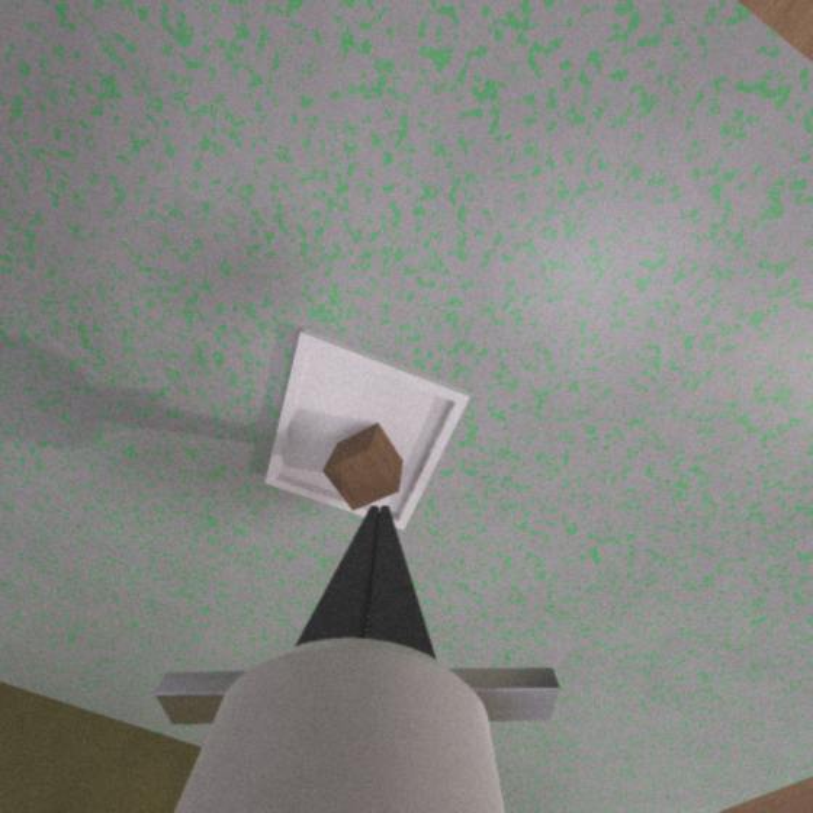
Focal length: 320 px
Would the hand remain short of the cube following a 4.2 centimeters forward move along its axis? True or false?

false

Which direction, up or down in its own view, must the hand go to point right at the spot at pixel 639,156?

up

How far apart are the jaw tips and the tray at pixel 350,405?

around 7.0 centimeters

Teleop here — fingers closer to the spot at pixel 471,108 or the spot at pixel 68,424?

the spot at pixel 471,108

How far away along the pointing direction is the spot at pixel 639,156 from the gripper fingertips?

around 4.5 centimeters

